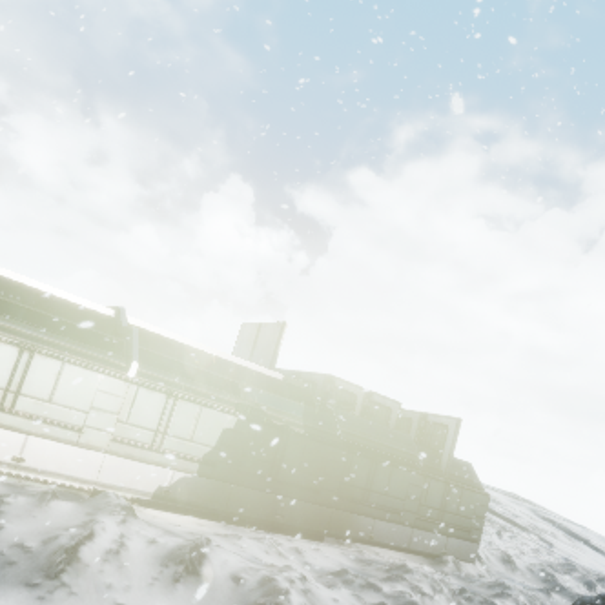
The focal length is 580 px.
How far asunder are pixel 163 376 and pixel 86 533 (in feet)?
18.5

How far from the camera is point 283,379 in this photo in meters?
19.9

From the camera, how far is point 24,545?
29.5 feet

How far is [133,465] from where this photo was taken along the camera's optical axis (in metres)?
13.8

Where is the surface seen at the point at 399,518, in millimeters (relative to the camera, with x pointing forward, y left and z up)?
(18677, -3137, -7169)

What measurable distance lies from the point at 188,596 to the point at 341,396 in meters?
11.1

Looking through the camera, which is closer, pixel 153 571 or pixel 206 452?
pixel 153 571

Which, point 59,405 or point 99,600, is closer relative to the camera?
point 99,600

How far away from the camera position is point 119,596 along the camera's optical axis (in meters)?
8.71

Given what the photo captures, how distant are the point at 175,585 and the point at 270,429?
664 centimetres

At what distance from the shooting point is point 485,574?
20283 mm

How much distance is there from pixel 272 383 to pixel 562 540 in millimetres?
33794

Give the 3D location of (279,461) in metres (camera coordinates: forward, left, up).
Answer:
(16.14, 0.68, -4.60)

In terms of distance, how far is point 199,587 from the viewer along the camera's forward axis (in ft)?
32.3

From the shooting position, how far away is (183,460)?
14.5 meters

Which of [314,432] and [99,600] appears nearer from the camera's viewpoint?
[99,600]

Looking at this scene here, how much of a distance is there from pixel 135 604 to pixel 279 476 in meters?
7.63

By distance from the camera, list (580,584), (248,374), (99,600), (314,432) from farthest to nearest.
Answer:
1. (580,584)
2. (248,374)
3. (314,432)
4. (99,600)

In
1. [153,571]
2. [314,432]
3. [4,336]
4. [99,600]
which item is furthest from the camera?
[314,432]

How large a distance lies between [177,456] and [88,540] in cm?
489

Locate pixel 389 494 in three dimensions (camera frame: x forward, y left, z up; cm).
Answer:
(1845, -274, -630)

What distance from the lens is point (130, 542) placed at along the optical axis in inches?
402

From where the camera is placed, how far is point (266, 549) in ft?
43.8
